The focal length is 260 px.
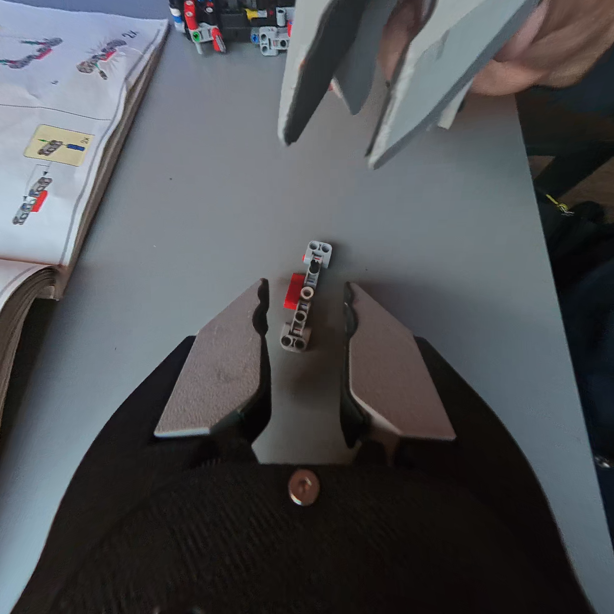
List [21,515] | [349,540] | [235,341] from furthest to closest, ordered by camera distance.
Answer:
[21,515] → [235,341] → [349,540]

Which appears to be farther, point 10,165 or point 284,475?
point 10,165

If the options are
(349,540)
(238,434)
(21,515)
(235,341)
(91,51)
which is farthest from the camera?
(91,51)

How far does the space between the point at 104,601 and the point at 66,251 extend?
0.632ft

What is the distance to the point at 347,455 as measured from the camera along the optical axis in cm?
13.8

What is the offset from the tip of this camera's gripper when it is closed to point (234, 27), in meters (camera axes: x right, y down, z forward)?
(-0.062, -0.225, 0.069)

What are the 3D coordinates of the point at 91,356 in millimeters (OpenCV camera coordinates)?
(-125, 29, 149)

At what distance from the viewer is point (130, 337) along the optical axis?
15.3cm

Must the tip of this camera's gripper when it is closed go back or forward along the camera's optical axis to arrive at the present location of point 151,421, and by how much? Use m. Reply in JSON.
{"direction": "back", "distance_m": 0.087}

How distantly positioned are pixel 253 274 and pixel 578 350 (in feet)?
0.851

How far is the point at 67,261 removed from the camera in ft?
0.531

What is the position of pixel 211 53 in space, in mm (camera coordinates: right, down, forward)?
(-85, -225, 229)

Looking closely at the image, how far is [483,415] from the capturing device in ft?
0.220

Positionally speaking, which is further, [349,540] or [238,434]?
[238,434]

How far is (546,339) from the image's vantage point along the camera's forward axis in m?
0.160

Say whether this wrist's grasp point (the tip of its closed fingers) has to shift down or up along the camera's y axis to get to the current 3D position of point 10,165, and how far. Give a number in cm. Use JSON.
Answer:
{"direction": "up", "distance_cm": 8.1}

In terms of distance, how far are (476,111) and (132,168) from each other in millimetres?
281

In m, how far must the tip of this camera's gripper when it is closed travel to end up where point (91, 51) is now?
0.269

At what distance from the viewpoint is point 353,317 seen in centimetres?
10.3

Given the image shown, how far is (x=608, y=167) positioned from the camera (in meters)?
1.086

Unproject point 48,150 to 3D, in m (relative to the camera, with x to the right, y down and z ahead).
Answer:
(-0.180, -0.109, 0.180)

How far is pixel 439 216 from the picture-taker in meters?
0.185

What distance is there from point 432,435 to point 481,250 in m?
0.162

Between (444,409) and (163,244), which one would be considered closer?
(444,409)

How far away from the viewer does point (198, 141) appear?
7.85 inches

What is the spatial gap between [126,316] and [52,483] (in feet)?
0.294

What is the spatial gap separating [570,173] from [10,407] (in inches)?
23.09
